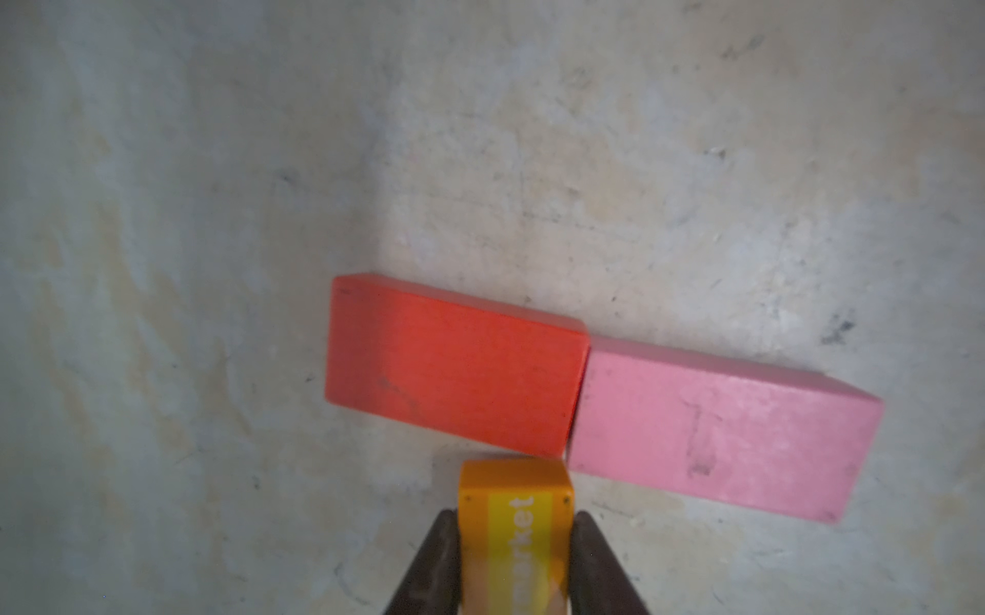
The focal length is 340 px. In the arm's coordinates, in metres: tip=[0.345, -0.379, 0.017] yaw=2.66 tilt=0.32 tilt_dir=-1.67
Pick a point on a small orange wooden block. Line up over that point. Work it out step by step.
Small orange wooden block: pixel (514, 495)
Going straight down, the gripper lands at: (502, 516)
Offset right in the image ≈ 0.004 m
Offset up in the image ≈ 0.016 m
Image right, in the arm's axes = (cos(yaw), sin(yaw)) = (cos(2.66), sin(2.66)) = (-0.886, 0.463)
Image up, in the arm's axes = (-sin(yaw), cos(yaw)) = (-0.463, -0.886)
Move = offset right × image right + offset up × image up = 0.004 × (-0.886, 0.463) + 0.016 × (-0.463, -0.886) = (-0.011, -0.012) m
Goal = tip + move = (0.345, -0.379) + (-0.011, -0.012) = (0.334, -0.391) m
Length of the move = √((-0.011)² + (-0.012)²) = 0.016 m
Lined up before moving (within 0.02 m)? 0.016 < 0.02, so yes
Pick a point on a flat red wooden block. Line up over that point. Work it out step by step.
Flat red wooden block: pixel (453, 367)
Going straight down, the gripper lands at: (502, 516)
Offset right in the image ≈ -0.009 m
Offset up in the image ≈ 0.044 m
Image right, in the arm's axes = (cos(yaw), sin(yaw)) = (cos(2.66), sin(2.66)) = (-0.886, 0.463)
Image up, in the arm's axes = (-sin(yaw), cos(yaw)) = (-0.463, -0.886)
Move = offset right × image right + offset up × image up = -0.009 × (-0.886, 0.463) + 0.044 × (-0.463, -0.886) = (-0.012, -0.043) m
Goal = tip + move = (0.345, -0.379) + (-0.012, -0.043) = (0.333, -0.422) m
Length of the move = √((-0.012)² + (-0.043)²) = 0.045 m
Lined up before moving (within 0.02 m)? 0.045 ≥ 0.02, so no
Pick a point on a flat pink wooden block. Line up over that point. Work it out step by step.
Flat pink wooden block: pixel (720, 431)
Going straight down, the gripper lands at: (502, 516)
Offset right in the image ≈ 0.048 m
Offset up in the image ≈ 0.032 m
Image right, in the arm's axes = (cos(yaw), sin(yaw)) = (cos(2.66), sin(2.66)) = (-0.886, 0.463)
Image up, in the arm's axes = (-sin(yaw), cos(yaw)) = (-0.463, -0.886)
Move = offset right × image right + offset up × image up = 0.048 × (-0.886, 0.463) + 0.032 × (-0.463, -0.886) = (-0.057, -0.006) m
Goal = tip + move = (0.345, -0.379) + (-0.057, -0.006) = (0.288, -0.385) m
Length of the move = √((-0.057)² + (-0.006)²) = 0.057 m
Lined up before moving (within 0.02 m)? 0.057 ≥ 0.02, so no
